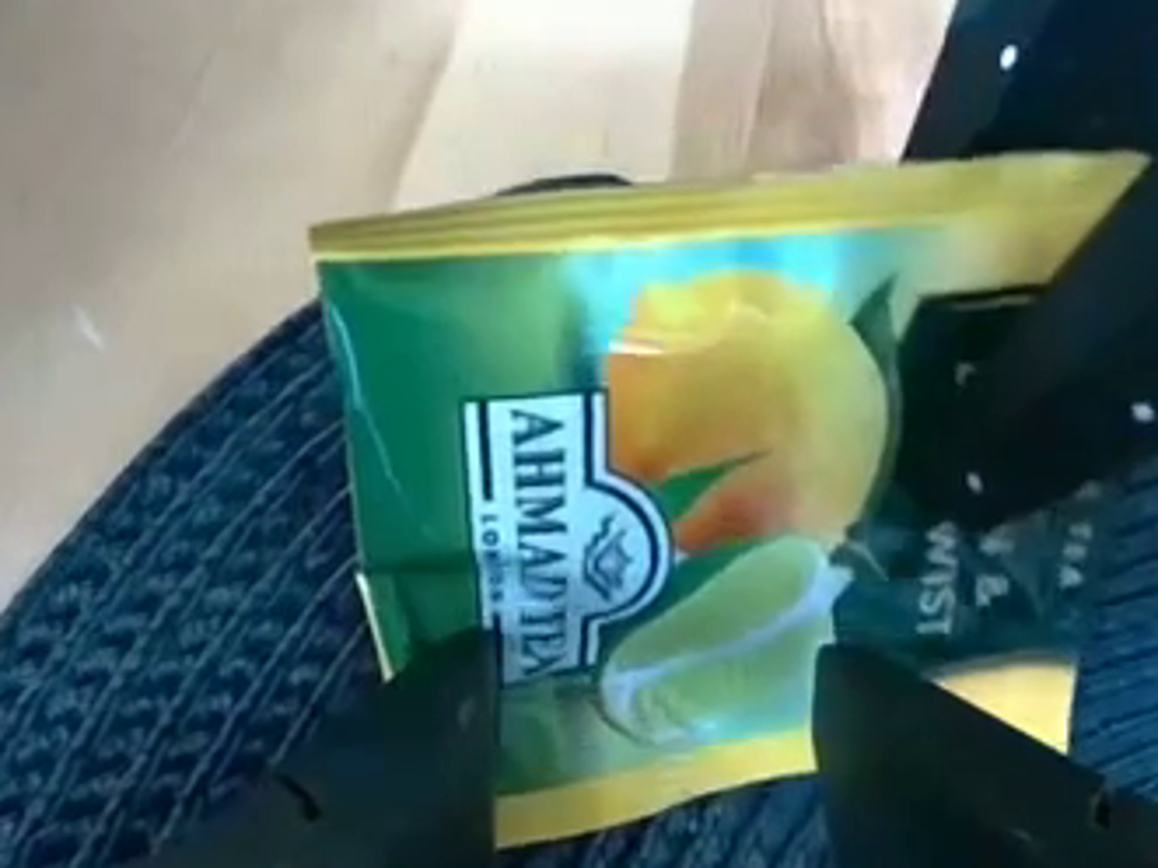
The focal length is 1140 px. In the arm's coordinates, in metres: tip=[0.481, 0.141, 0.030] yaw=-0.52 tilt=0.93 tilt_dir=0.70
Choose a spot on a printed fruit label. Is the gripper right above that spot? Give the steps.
Printed fruit label: pixel (645, 481)
Going straight down, the gripper lands at: (667, 687)
Error right in the picture ~ -0.010 m
Error up in the picture ~ 0.014 m
Picture right, in the arm's axes = (cos(yaw), sin(yaw)) = (cos(-0.52), sin(-0.52)) = (0.868, -0.497)
Picture up, in the arm's axes = (-sin(yaw), cos(yaw)) = (0.497, 0.868)
Move = error right * picture right + error up * picture up = -0.010 * (0.868, -0.497) + 0.014 * (0.497, 0.868) = (-0.002, 0.017) m
Goal = tip + move = (0.481, 0.141) + (-0.002, 0.017) = (0.479, 0.158) m
Distance to move = sqrt((-0.002)**2 + 0.017**2) = 0.017 m
Lined up (within 0.02 m)? 0.017 < 0.02, so yes
